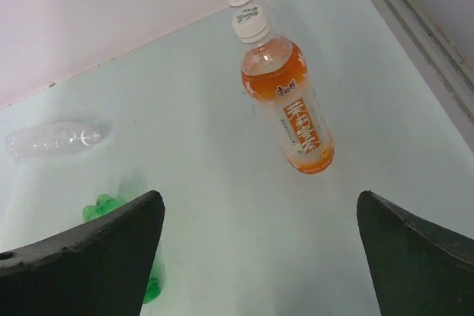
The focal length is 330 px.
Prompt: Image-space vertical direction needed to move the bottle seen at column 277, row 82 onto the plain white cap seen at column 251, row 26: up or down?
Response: Up.

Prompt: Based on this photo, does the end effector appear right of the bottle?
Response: No.

